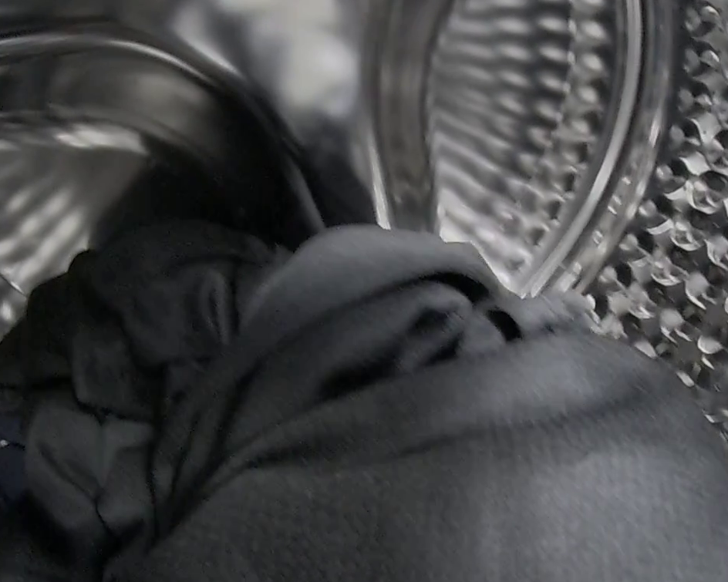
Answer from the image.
How far apart are the spot at (649, 212) and the spot at (178, 134) in real space, point to point? -> 304 mm
How far does the camera sit from the spot at (649, 212)? -> 264 mm
Tell me the distance between the camera and the spot at (113, 178). -> 179 mm
Estimate depth: the spot at (631, 209). -> 277 mm
Find the depth of the spot at (618, 200). -> 284 mm
dist the spot at (276, 124) to the spot at (204, 116)? -> 30 mm
What's the depth to the spot at (276, 124)? -> 168 mm
Depth of the spot at (204, 116) from the viewer? -> 163 mm
